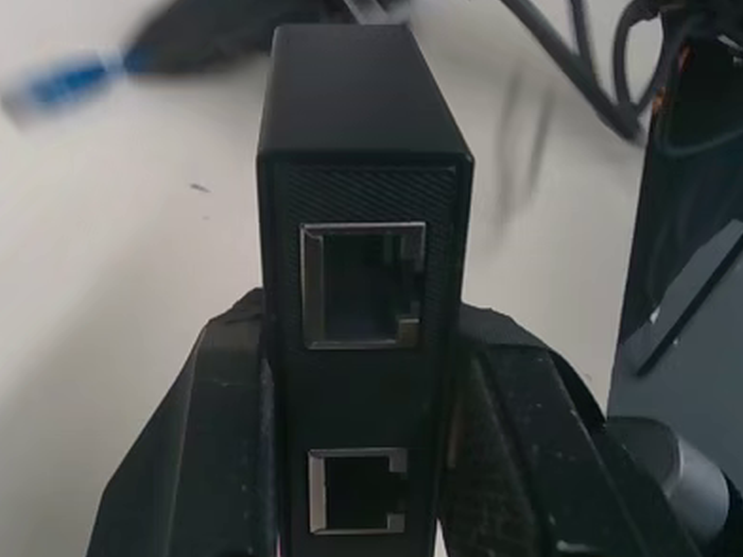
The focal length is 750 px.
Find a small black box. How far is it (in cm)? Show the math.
Location: (362, 272)
Opposite edges: (267, 299), (458, 299)
Apparent size = 458 − 267 = 191 px
Real size ≈ 1.9 cm
Distance = focal length × real size / apparent size = 750 × 1.9 / 191 = 7.5 cm
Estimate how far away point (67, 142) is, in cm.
23.9
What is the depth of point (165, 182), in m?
0.245
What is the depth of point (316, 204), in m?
0.072
